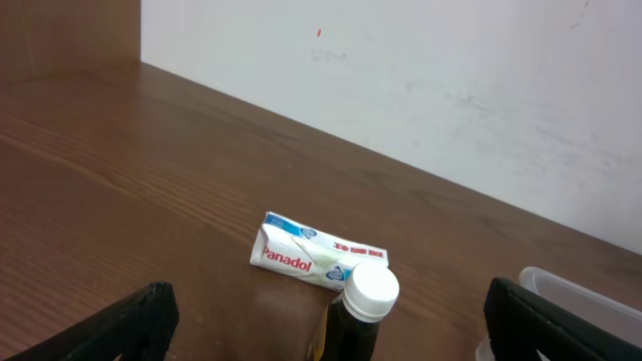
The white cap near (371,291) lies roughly 9.6 centimetres from the fingertips.
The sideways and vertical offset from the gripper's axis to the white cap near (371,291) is 2.8 centimetres to the right and 6.4 centimetres down.
